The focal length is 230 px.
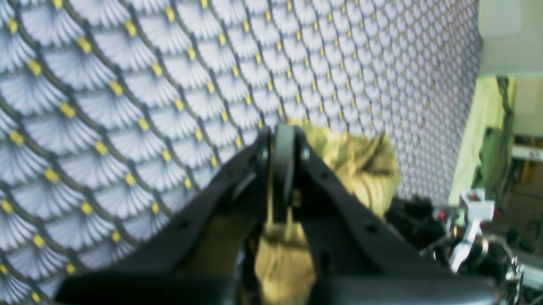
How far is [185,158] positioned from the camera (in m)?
0.177

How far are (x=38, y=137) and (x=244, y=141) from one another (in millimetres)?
132

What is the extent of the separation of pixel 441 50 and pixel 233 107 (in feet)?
1.563

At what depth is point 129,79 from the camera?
15.0 cm

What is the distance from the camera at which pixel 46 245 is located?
0.134 metres

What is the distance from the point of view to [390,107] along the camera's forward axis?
364 millimetres

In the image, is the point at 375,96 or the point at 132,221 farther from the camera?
the point at 375,96

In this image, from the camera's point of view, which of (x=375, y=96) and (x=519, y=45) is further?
(x=519, y=45)

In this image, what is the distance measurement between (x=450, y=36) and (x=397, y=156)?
0.294 metres

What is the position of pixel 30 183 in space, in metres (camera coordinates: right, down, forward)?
(-0.138, 0.016, 0.127)

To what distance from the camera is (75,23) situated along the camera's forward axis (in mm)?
130

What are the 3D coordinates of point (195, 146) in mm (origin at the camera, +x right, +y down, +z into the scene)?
(-63, -6, 181)

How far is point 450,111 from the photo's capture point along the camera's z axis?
1.778 feet

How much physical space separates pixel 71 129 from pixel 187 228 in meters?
0.126

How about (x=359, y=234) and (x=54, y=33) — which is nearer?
(x=359, y=234)

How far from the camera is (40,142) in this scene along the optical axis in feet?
0.419

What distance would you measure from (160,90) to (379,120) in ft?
0.992

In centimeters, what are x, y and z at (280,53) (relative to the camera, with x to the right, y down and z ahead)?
(0.4, -9.6, 21.9)

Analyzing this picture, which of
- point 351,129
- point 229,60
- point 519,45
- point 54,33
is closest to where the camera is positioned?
point 54,33

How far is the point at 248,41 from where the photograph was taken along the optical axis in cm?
19.6

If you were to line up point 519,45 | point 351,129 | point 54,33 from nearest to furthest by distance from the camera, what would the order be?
point 54,33 < point 351,129 < point 519,45

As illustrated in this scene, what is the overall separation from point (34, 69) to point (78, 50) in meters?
0.024

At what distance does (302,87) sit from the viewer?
0.243m
